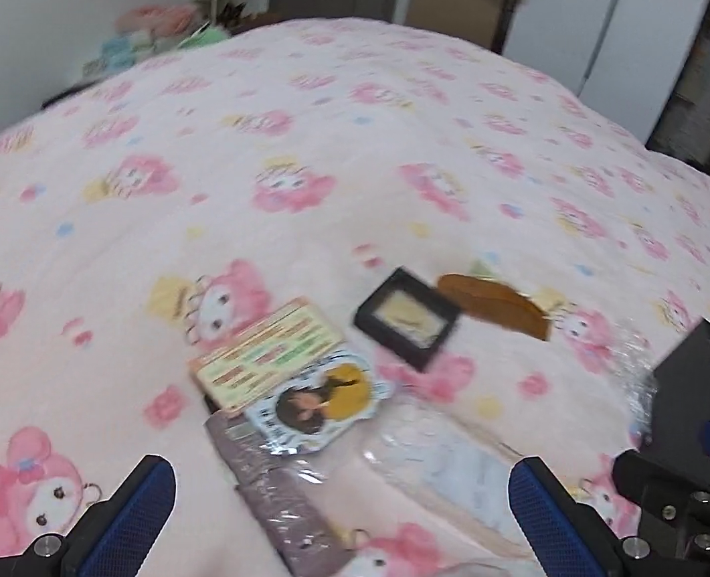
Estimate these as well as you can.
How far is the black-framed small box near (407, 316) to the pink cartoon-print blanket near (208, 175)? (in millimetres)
About 264 mm.

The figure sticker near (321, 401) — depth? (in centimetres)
The camera is 28.1 cm from the figure sticker near (321, 401).

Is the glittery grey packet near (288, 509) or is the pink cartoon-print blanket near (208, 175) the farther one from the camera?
I'd go with the pink cartoon-print blanket.

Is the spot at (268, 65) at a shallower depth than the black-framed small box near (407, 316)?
no

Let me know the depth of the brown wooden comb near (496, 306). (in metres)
Roughly 0.384 m.

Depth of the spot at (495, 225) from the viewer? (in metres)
Roughly 0.468 m.

